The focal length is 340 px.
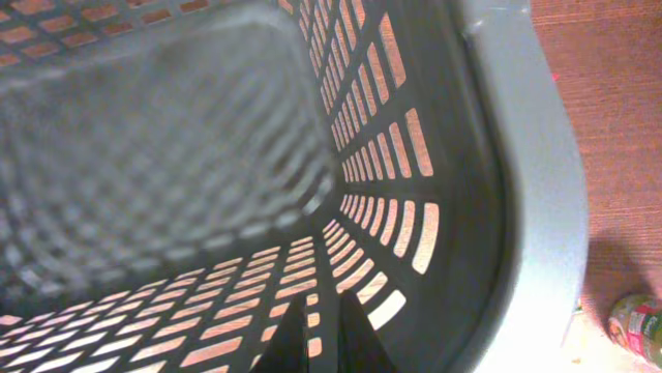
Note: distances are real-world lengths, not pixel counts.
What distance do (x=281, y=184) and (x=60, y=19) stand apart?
0.764 feet

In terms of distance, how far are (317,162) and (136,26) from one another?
21.2cm

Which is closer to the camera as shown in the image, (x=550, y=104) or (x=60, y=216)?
(x=550, y=104)

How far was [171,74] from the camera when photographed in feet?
1.082

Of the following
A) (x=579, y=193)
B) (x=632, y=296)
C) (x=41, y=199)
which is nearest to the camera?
(x=579, y=193)

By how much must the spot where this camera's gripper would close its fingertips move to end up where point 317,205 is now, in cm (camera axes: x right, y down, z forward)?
(-1.1, -1.5, 23.7)

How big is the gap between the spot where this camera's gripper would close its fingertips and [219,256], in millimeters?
260

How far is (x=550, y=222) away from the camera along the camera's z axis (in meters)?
0.080

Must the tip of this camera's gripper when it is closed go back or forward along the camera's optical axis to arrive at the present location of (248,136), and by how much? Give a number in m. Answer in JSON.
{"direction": "forward", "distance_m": 0.236}

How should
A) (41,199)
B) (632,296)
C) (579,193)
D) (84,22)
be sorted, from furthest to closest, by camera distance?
(632,296), (41,199), (84,22), (579,193)

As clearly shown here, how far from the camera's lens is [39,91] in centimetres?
32.7

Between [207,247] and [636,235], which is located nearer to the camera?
[207,247]

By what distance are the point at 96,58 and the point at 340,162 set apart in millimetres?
261

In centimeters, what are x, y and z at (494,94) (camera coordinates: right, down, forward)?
(4.1, -2.2, 8.2)

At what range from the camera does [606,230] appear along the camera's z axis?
363 mm

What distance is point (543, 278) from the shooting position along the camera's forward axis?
3.11 inches

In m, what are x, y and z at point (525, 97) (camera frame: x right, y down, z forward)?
(0.048, -0.021, 0.081)

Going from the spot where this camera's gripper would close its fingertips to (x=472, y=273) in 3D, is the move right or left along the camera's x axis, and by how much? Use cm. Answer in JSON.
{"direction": "right", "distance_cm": 4.1}

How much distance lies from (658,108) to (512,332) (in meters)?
0.445

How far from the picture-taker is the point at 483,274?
88 millimetres

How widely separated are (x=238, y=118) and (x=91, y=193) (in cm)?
16.3

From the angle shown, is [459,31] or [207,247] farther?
[207,247]

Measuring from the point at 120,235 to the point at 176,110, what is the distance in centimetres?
13.5

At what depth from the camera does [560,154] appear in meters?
0.081

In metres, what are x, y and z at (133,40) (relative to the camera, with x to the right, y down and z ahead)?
(-0.191, -0.142, 0.327)

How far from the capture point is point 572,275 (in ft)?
0.259

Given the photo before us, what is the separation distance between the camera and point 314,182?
332 mm
